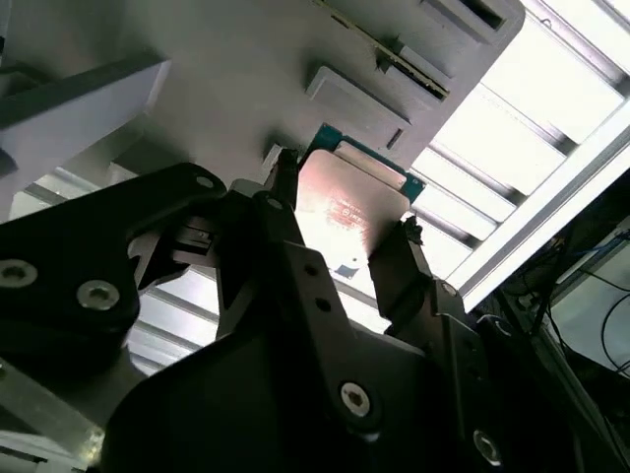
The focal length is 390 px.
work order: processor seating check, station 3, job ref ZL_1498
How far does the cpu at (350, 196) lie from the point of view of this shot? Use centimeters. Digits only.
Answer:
14.4
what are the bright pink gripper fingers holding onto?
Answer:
the fingers are black, not pink
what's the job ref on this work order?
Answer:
the job ref is ZL_1498.
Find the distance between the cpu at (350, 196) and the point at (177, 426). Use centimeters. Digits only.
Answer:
10.4
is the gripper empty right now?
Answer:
no, it has a flat squarish piece between its fingers.
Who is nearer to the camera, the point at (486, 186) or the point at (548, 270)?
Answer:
point at (486, 186)
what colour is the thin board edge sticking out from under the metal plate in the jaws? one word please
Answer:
green
